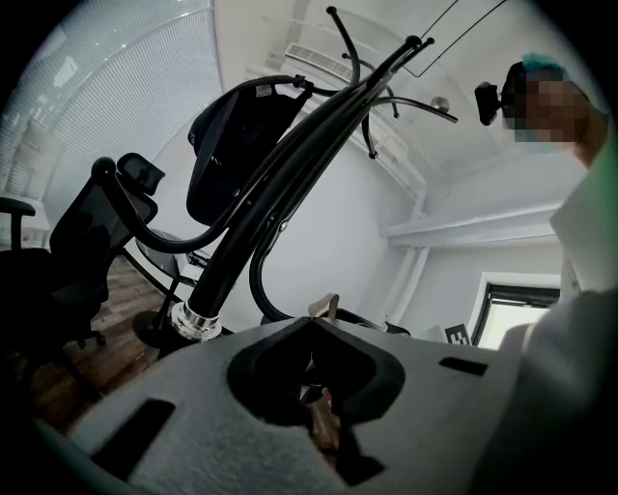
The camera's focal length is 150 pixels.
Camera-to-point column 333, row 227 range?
~1637 mm
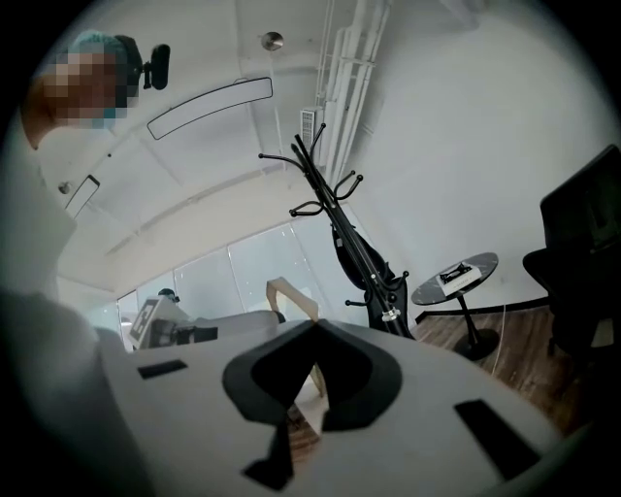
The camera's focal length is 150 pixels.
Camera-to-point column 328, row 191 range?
~476 mm
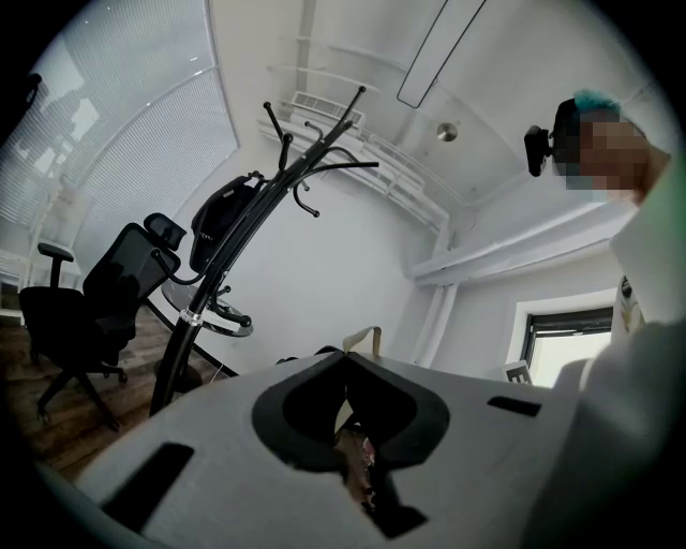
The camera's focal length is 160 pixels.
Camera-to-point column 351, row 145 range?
~1590 mm
